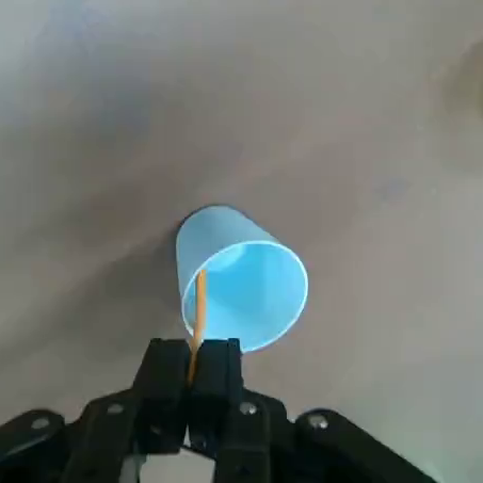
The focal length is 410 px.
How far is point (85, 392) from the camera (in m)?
0.332
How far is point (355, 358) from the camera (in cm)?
41.0
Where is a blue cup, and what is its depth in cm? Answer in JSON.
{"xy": [257, 279], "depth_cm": 29.6}
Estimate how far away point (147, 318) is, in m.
0.321
